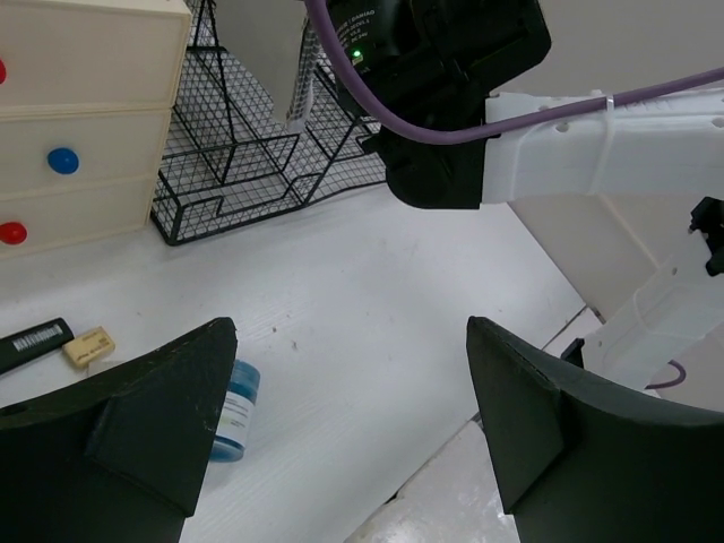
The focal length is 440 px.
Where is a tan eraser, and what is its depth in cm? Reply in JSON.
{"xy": [92, 345], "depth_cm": 36.8}
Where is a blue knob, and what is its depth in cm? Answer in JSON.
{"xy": [63, 161], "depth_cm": 31.8}
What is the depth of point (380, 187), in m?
0.682
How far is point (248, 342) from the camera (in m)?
0.450
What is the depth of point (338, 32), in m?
0.247
